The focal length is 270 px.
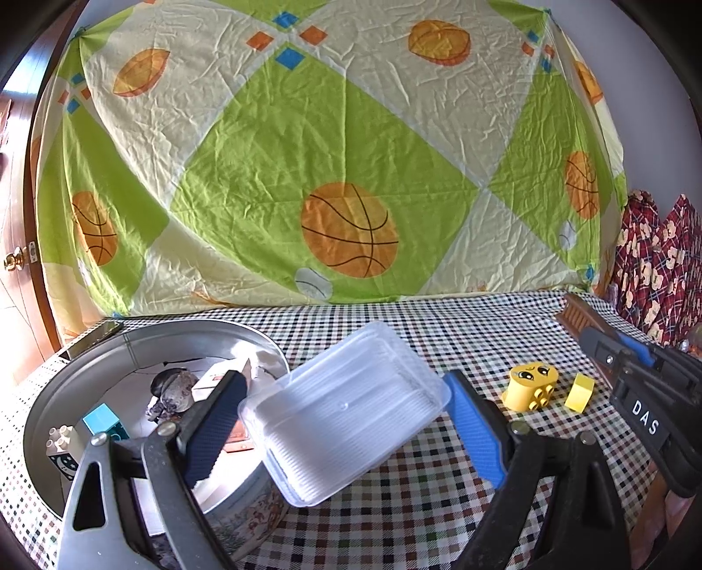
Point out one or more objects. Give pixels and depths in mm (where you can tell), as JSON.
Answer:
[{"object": "round metal cookie tin", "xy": [132, 351], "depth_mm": 248}, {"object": "yellow face-printed toy block", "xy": [531, 386], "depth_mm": 193}, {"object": "clear rectangular plastic box", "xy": [347, 417]}]

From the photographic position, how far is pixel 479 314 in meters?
0.41

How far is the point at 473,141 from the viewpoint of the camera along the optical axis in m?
0.36

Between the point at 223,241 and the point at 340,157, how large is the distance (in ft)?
0.76

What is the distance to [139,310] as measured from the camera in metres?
0.42

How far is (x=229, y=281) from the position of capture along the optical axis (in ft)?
1.47

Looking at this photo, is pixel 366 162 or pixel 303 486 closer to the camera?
pixel 303 486

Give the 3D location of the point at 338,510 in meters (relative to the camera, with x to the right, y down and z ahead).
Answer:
(-0.003, 0.139, 0.138)

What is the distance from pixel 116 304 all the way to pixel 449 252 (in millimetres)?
658

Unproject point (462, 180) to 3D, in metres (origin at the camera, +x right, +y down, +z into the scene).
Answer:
(0.202, -0.201, 0.390)

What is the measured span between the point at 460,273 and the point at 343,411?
0.44 metres

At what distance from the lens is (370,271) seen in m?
0.45

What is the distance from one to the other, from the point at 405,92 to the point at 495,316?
0.40 metres

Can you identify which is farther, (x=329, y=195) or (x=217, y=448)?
(x=329, y=195)

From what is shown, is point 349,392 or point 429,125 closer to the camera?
point 349,392

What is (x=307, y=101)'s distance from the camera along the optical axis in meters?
0.33

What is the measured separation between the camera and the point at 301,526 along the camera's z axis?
0.410ft

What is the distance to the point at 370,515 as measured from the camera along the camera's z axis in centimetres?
13.2
